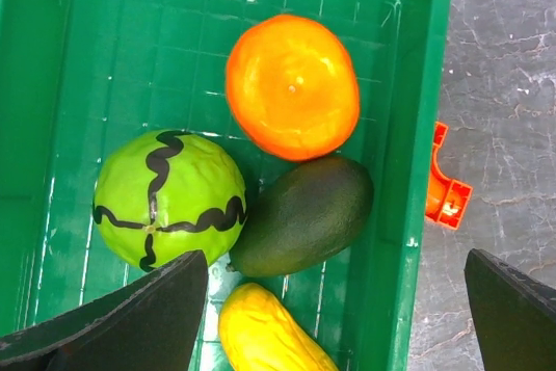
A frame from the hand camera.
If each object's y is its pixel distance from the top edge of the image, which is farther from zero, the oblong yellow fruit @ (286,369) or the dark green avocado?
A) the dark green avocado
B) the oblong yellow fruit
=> B)
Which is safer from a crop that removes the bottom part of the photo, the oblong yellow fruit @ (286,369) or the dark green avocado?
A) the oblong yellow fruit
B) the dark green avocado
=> B)
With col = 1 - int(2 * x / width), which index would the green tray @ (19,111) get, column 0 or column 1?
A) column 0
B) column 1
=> B)
